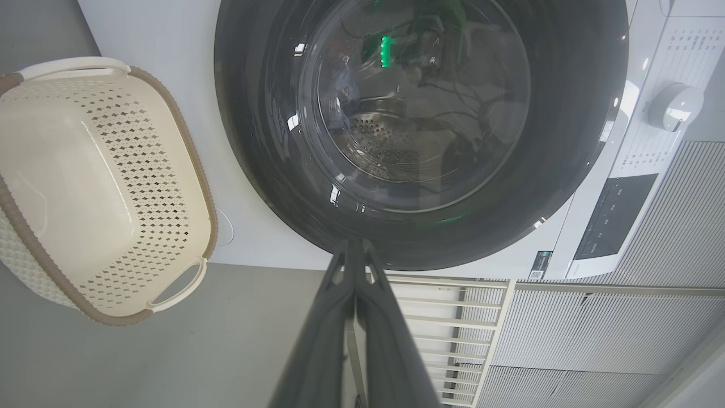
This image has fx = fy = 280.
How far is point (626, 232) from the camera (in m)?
0.407
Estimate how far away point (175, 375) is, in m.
0.522
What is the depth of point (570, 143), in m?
0.307
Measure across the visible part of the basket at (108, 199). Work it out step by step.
Actual size: about 29.2 cm
Opposite edges: (108, 58), (108, 323)
Size in pixels = 323 - 58 = 265 px
